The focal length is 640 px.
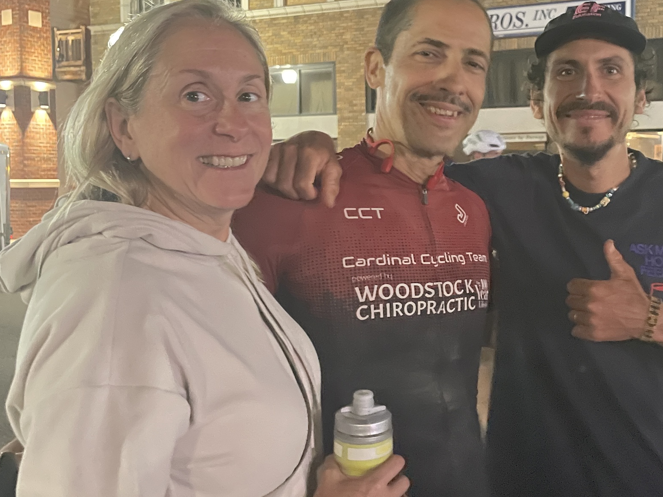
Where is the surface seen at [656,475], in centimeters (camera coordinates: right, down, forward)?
(75, 52, 141)

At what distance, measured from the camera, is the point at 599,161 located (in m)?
1.51

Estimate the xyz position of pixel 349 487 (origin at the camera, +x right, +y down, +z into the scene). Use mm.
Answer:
(30, 392, 1043)

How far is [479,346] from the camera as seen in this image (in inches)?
61.0

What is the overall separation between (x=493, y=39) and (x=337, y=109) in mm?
7763

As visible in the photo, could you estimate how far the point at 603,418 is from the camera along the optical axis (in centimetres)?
143

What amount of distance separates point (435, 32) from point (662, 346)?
0.91 meters

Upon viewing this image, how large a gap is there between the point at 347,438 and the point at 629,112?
1.12 metres

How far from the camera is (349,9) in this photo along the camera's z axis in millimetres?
8976

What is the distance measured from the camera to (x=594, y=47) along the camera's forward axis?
5.12 ft

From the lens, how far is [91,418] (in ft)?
2.61

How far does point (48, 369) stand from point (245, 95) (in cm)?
54

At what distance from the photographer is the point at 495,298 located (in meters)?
1.63

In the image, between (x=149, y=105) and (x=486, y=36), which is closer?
(x=149, y=105)

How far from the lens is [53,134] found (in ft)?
10.4

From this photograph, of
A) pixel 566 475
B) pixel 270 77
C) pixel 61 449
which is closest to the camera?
pixel 61 449

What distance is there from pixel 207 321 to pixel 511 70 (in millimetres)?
8579

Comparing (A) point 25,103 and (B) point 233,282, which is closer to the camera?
(B) point 233,282

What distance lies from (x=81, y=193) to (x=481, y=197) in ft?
3.22

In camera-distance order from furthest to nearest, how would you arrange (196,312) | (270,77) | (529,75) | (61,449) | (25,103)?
1. (25,103)
2. (529,75)
3. (270,77)
4. (196,312)
5. (61,449)

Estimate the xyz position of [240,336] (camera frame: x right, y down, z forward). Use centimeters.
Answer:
(-14, 14, 99)

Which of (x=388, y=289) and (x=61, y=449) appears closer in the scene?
(x=61, y=449)

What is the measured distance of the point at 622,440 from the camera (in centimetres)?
142
